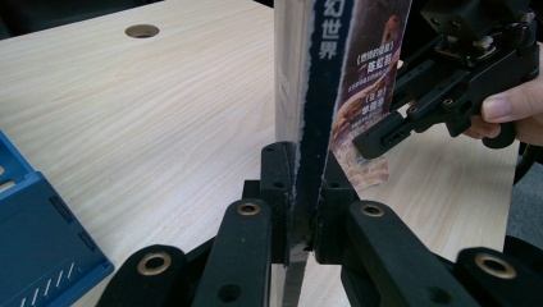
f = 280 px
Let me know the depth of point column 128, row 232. 8.2 inches.
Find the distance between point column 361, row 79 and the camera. 7.3 inches.
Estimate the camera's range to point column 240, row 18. 19.6 inches.
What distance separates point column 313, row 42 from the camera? 2.0 inches.
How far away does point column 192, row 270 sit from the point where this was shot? 2.6 inches.
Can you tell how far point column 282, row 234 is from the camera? 3.3 inches.
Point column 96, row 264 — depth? 7.3 inches.
